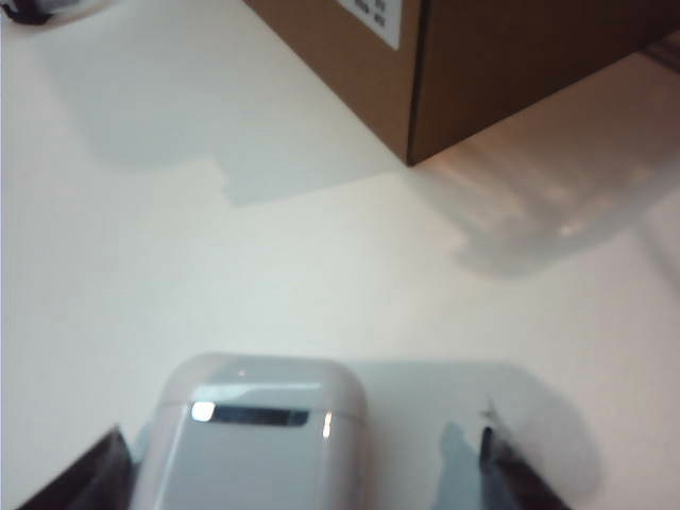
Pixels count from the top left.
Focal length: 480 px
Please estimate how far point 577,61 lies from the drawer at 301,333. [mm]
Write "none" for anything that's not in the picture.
none
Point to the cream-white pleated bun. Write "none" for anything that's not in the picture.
none
